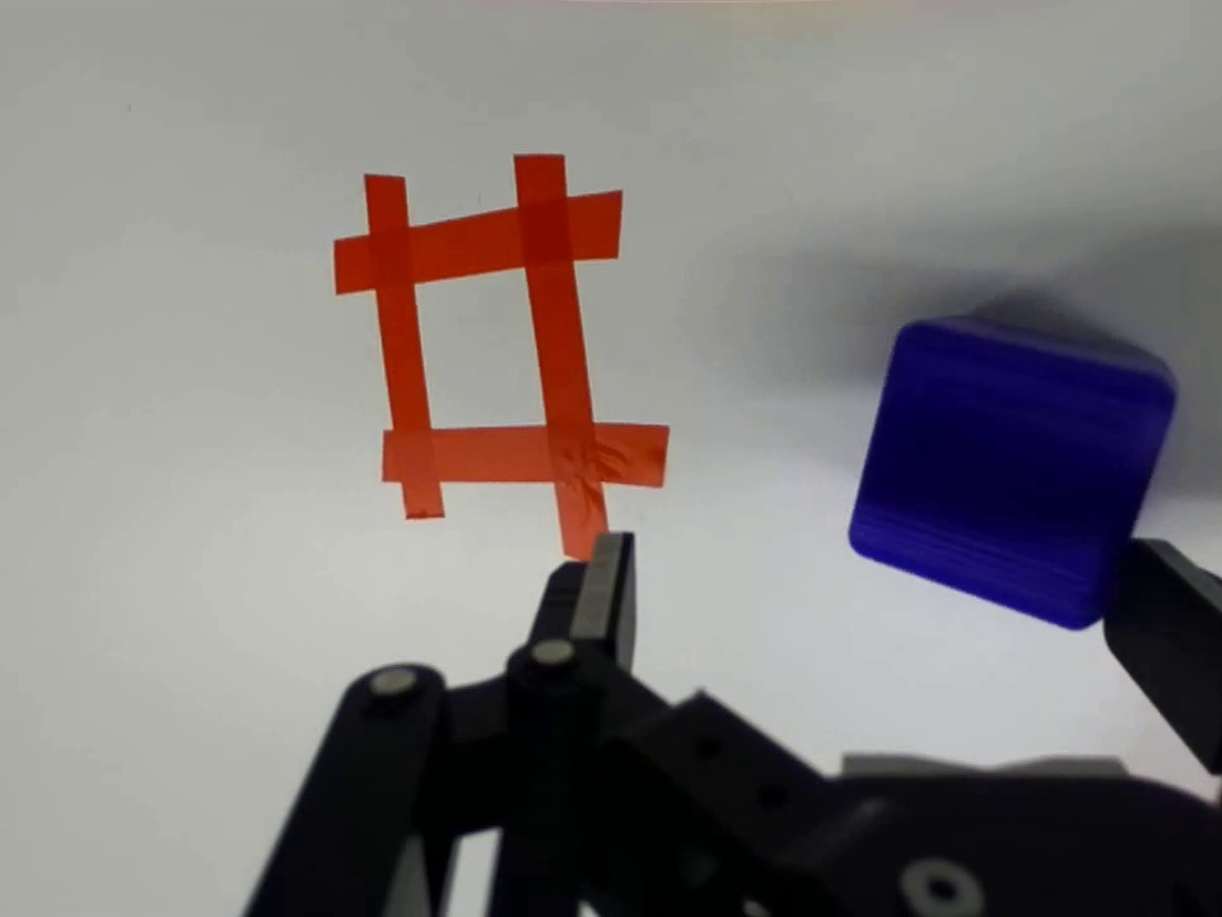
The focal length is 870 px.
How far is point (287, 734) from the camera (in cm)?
36.4
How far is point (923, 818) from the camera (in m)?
0.08
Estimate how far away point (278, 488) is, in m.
0.34
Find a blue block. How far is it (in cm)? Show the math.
Pixel: (1025, 412)
Opposite edges: (879, 413), (1141, 501)
Apparent span = √((1141 − 879)² + (501 − 413)²) = 276 px
Real span ≈ 4.9 cm
Depth = focal length × real span ÷ apparent span = 870 × 4.9 ÷ 276 = 15.4 cm
